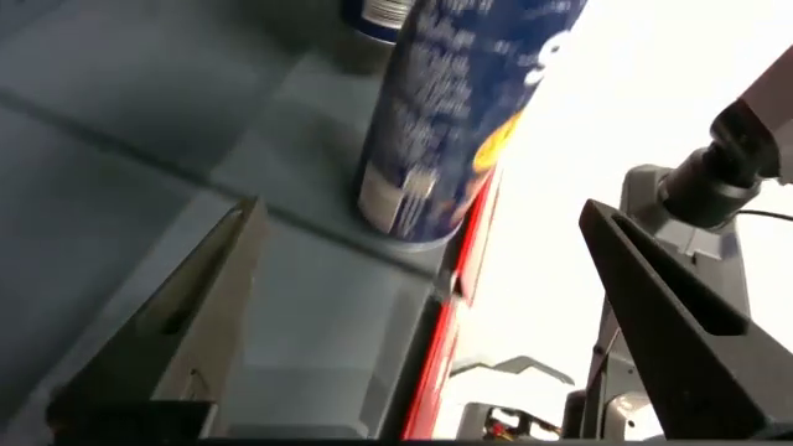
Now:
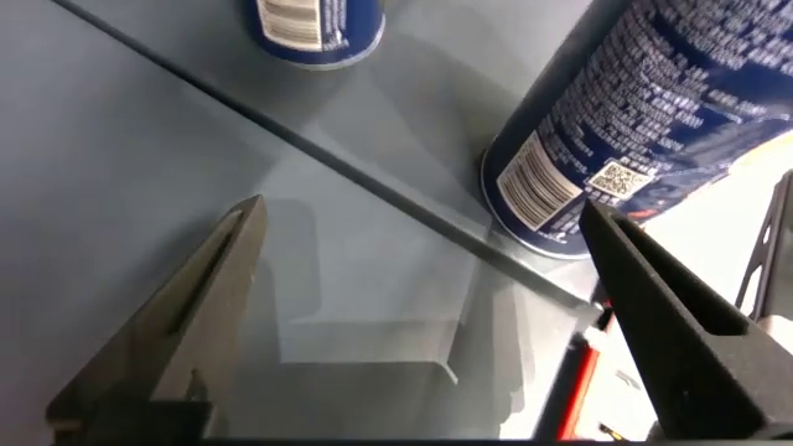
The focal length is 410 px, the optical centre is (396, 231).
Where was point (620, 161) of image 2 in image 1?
[413, 170]
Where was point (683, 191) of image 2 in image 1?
[459, 186]
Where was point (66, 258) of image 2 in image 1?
[18, 290]
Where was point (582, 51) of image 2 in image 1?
[380, 106]
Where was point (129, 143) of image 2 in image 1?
[67, 198]
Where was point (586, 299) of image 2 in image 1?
[435, 271]
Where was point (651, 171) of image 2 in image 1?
[432, 174]
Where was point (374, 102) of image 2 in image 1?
[267, 151]
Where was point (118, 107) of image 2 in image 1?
[55, 172]
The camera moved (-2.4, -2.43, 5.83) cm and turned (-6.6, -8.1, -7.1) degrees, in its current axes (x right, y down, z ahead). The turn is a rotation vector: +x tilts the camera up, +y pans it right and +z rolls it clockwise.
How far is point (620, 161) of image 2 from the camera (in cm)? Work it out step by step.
Same point in image 1: (413, 170)
Lens distortion: small
Without the rotation = (413, 170) rotated by (6.6, 8.1, 7.1) degrees = (484, 126)
Shift in x = 484 - 620 = -136 px
Pixels from centre = 484 - 396 = 88 px
Depth = (focal length · move right - pixels from centre · move ahead) / shift = (410 · (-2.4) - 88 · 5.83) / (-136) = (-984 - 513.04) / (-136) = -1497.04 / (-136) = 11.0 cm
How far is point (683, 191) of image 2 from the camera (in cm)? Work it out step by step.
Same point in image 1: (459, 186)
Lens distortion: small
Without the rotation = (459, 186) rotated by (6.6, 8.1, 7.1) degrees = (530, 147)
Shift in x = 530 - 683 = -153 px
Pixels from centre = 530 - 396 = 134 px
Depth = (focal length · move right - pixels from centre · move ahead) / shift = (410 · (-2.4) - 134 · 5.83) / (-153) = (-984 - 781.22) / (-153) = -1765.22 / (-153) = 11.5 cm
